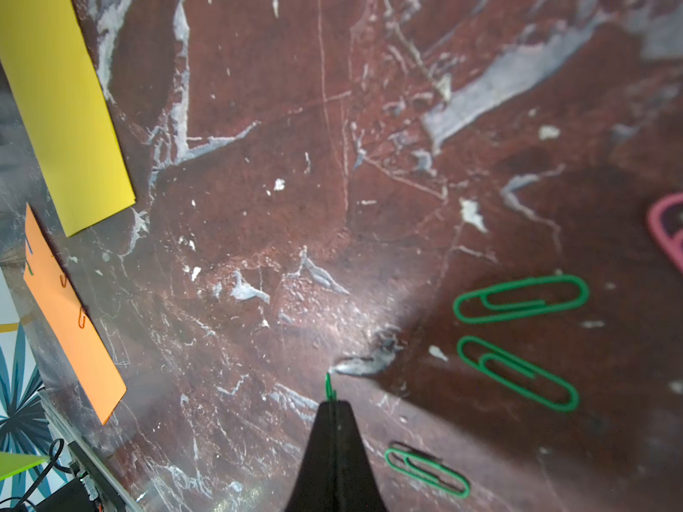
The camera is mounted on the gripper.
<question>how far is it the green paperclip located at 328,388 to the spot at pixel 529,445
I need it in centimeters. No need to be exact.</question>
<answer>7 cm</answer>
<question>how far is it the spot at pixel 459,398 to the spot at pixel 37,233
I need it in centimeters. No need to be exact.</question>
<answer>41 cm</answer>
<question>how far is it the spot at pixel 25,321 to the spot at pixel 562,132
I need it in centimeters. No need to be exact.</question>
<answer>73 cm</answer>
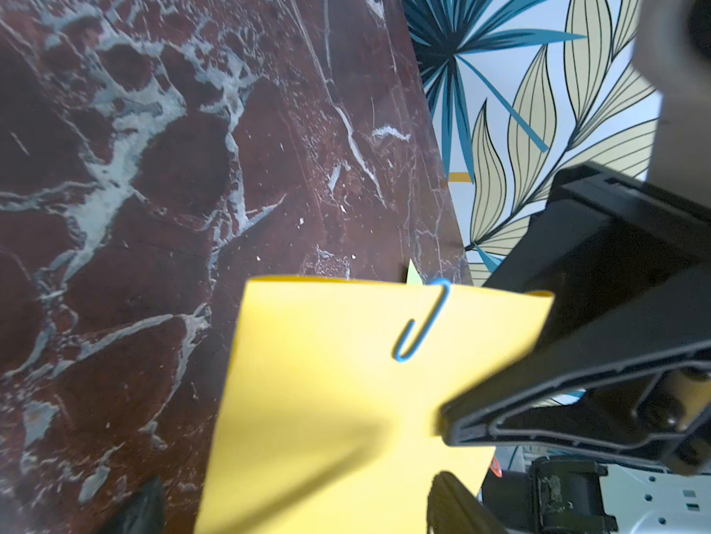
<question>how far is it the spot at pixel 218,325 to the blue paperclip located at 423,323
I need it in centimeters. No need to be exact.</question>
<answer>13 cm</answer>
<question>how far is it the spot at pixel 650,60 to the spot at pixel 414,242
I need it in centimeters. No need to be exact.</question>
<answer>37 cm</answer>
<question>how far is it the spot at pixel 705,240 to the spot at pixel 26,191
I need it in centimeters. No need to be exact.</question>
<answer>22 cm</answer>
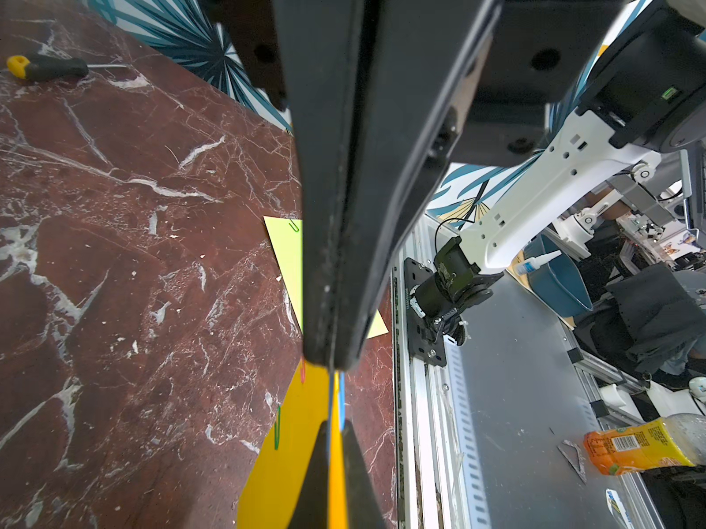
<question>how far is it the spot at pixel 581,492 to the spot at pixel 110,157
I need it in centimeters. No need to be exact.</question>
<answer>84 cm</answer>
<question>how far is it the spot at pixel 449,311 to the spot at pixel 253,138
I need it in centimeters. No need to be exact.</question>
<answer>46 cm</answer>
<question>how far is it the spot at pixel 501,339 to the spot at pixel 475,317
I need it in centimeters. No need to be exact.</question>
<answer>7 cm</answer>
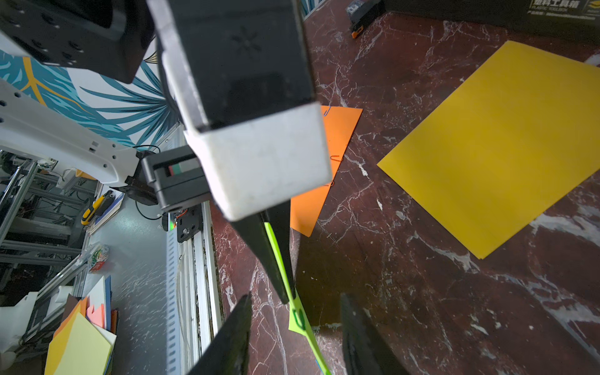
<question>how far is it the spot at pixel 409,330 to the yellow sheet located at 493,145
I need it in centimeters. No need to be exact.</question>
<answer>21 cm</answer>
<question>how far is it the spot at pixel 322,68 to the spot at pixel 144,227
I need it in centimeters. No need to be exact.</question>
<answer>58 cm</answer>
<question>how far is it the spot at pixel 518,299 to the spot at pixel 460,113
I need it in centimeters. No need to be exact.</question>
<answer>20 cm</answer>
